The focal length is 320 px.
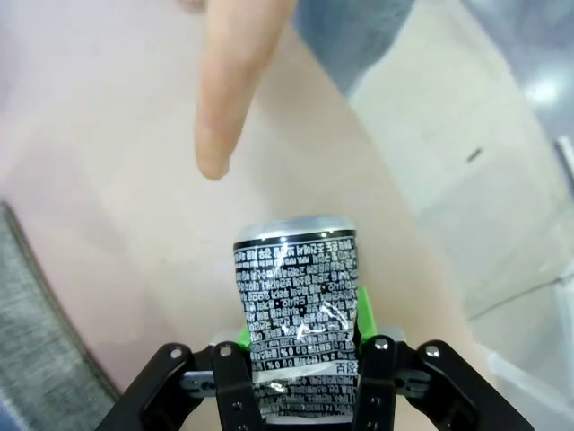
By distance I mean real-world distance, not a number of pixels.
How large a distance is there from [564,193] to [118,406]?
5.322 ft

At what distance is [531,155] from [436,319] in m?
1.31

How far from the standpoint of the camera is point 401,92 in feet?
3.51

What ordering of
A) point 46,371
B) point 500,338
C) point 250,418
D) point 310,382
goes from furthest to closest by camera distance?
point 500,338 → point 46,371 → point 310,382 → point 250,418

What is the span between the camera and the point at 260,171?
0.616ft

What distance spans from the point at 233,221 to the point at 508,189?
4.108 feet

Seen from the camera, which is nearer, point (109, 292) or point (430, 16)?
point (109, 292)

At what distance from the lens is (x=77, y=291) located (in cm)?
18.6

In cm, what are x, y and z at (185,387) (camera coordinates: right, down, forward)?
(-3.3, 5.4, 9.6)

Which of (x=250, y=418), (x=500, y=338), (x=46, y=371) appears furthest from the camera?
(x=500, y=338)

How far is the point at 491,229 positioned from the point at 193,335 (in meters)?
1.20

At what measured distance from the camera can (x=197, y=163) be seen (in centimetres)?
17.1

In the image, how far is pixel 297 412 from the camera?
0.329 feet

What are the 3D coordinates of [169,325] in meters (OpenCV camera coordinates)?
(-0.071, 0.063, 0.187)

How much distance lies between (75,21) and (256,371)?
0.28 meters

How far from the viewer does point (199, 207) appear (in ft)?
0.61

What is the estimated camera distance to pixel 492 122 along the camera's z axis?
42.09 inches

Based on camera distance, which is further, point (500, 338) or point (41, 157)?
point (500, 338)

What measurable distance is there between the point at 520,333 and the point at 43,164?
59.37 inches

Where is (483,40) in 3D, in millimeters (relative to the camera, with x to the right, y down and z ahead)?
(860, -784, 1084)

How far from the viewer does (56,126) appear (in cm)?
18.8

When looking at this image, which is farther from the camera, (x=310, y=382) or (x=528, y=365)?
(x=528, y=365)

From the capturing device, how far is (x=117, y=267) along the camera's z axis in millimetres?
187
